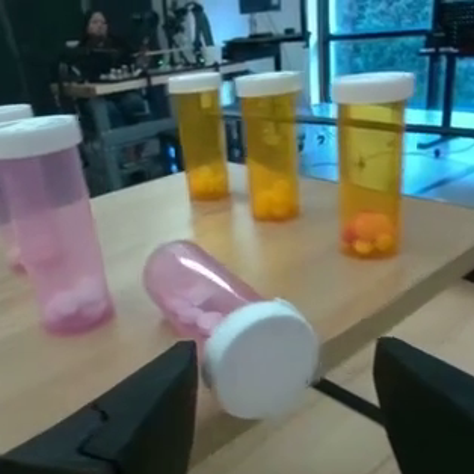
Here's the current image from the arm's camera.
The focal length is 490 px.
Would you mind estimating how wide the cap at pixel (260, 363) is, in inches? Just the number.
1.0
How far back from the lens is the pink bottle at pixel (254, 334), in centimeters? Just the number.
10.5
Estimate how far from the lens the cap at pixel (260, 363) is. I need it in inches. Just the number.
4.2
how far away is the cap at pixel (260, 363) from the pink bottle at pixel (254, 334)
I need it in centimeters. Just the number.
0.7
